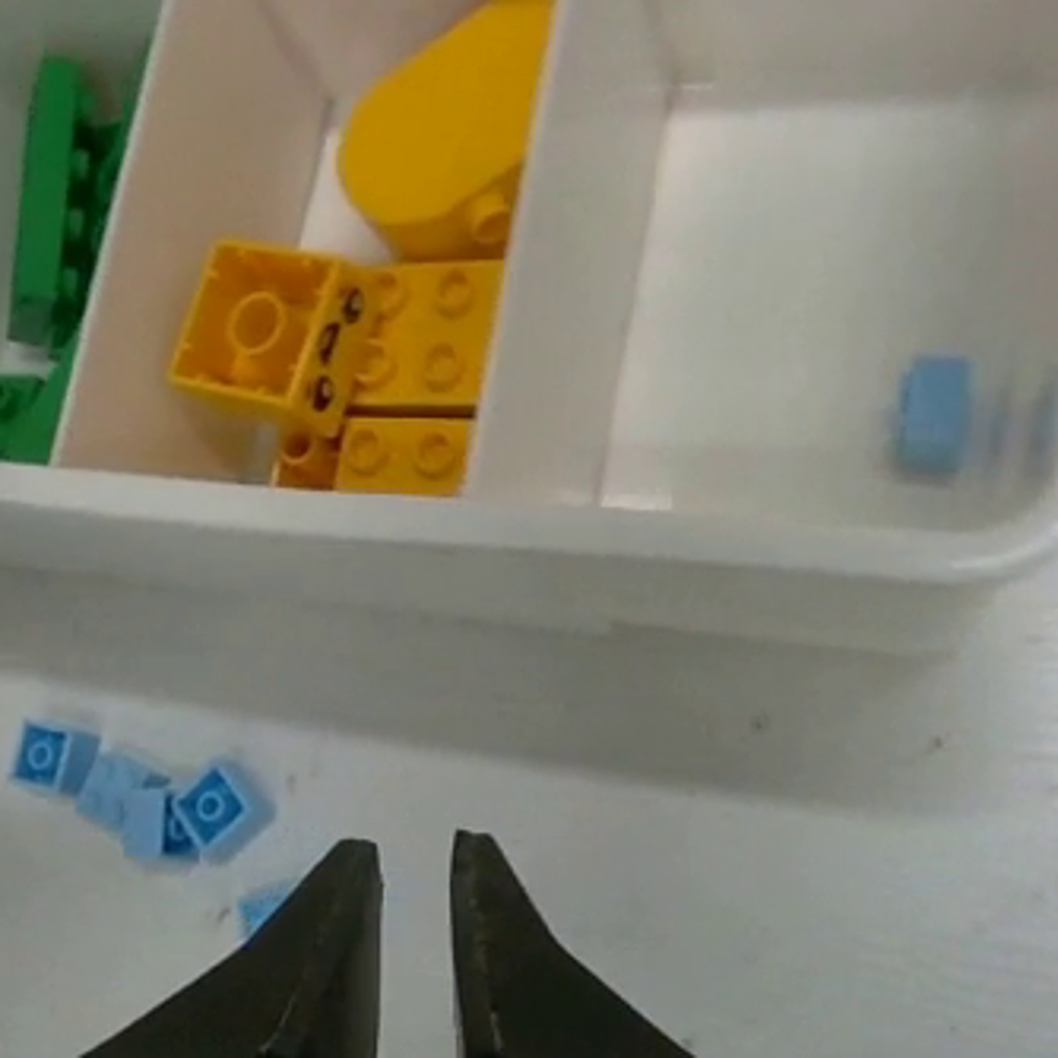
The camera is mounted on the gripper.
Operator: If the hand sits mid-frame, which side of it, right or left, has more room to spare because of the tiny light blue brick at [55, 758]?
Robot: Right.
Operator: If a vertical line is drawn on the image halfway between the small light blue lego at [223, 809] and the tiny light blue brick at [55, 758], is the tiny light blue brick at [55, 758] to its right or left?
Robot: Left.
